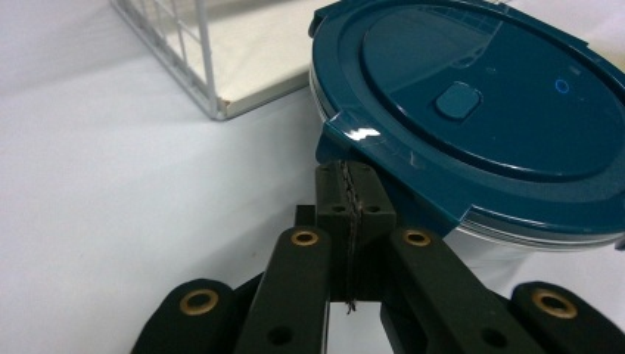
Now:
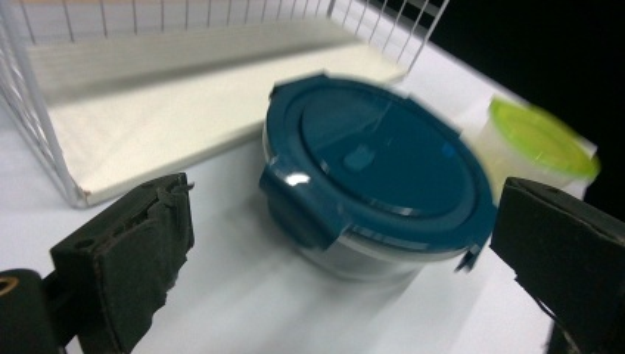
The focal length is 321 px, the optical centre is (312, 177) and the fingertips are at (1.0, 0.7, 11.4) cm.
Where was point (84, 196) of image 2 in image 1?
[224, 107]
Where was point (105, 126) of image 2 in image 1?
[229, 45]
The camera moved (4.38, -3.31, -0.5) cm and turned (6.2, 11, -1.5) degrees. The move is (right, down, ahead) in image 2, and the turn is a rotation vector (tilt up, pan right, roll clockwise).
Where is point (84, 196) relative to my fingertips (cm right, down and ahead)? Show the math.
In image 1: (224, 107)
Lens distortion: small
Corrected for the turn = (224, 107) rotated by (-6.2, -11, 1.5) degrees = (157, 136)
Parallax in x = 157 − 84 = 73 px
Pixels from centre = 157 − 312 = -155 px
Depth = (focal length × move right − pixels from centre × move ahead) ÷ parallax = (321 × 4.38 − (-155) × (-0.5)) ÷ 73 = (1405.98 − 77.5) ÷ 73 = 1328.48 ÷ 73 = 18.2 cm
Right of the camera ≈ -13.1 cm
Down from the camera ≈ 1.1 cm
Offset = (right, down, depth) − fingertips = (-13.1, 1.1, 18.2) − (1.0, 0.7, 11.4) = (-14.1, 0.4, 6.8) cm
Between the fingers? no
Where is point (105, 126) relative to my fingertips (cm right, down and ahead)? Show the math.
In image 1: (229, 45)
Lens distortion: small
Corrected for the turn = (229, 45) rotated by (-6.2, -11, 1.5) degrees = (167, 74)
Parallax in x = 167 − 105 = 62 px
Pixels from centre = 167 − 312 = -145 px
Depth = (focal length × move right − pixels from centre × move ahead) ÷ parallax = (321 × 4.38 − (-145) × (-0.5)) ÷ 62 = (1405.98 − 72.5) ÷ 62 = 1333.48 ÷ 62 = 21.5 cm
Right of the camera ≈ -14.0 cm
Down from the camera ≈ -3.5 cm
Offset = (right, down, depth) − fingertips = (-14.0, -3.5, 21.5) − (1.0, 0.7, 11.4) = (-15.0, -4.2, 10.1) cm
Between the fingers? no
